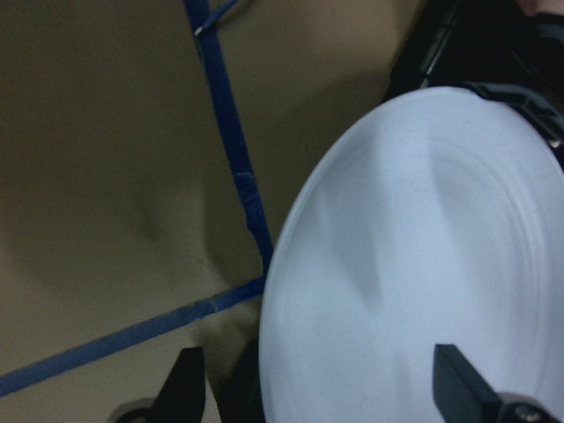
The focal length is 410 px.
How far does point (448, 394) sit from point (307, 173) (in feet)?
0.400

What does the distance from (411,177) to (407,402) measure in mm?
118

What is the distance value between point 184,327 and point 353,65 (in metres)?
0.160

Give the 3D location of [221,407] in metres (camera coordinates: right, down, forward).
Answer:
(-0.038, 0.111, 0.232)

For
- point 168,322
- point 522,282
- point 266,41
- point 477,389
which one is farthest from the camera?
point 522,282

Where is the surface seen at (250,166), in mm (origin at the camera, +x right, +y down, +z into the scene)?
(-19, -22, 204)

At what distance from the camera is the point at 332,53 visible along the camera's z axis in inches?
7.87

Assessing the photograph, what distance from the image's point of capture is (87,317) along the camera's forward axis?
197 millimetres

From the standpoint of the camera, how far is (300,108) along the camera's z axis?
20.3 cm

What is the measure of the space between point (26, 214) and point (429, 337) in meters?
0.206

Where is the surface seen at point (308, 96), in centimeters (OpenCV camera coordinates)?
(1.0, -5.6, 20.2)

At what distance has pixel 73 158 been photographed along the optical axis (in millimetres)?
176

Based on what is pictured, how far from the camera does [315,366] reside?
0.192 meters

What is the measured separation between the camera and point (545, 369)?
0.233 meters

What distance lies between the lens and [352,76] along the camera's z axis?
0.207 metres

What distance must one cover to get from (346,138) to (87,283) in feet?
0.446

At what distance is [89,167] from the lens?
7.03 inches

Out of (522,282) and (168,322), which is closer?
(168,322)

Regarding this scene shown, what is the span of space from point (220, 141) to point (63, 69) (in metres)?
0.069

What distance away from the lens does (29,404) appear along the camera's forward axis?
198 millimetres

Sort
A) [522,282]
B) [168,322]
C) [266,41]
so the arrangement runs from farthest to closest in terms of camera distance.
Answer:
[522,282] > [168,322] > [266,41]

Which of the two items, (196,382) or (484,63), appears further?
(484,63)

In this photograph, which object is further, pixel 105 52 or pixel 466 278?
pixel 466 278
